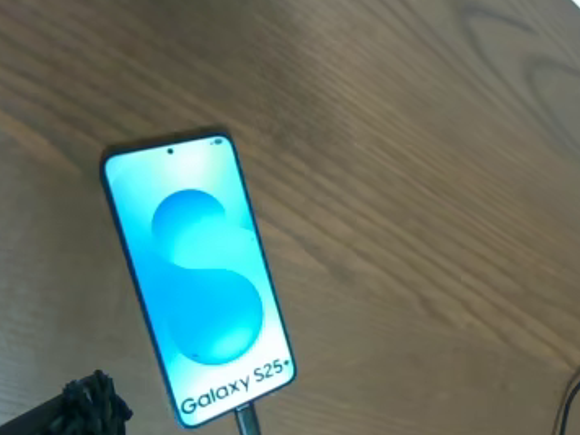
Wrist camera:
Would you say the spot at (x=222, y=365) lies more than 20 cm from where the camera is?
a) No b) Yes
b) Yes
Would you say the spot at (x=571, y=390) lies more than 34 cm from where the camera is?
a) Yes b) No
a) Yes
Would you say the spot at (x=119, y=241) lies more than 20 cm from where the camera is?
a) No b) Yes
b) Yes
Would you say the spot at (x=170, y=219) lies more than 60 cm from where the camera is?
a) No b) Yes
a) No
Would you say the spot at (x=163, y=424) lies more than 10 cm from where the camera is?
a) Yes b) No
a) Yes
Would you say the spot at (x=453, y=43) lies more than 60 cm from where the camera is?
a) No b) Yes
a) No
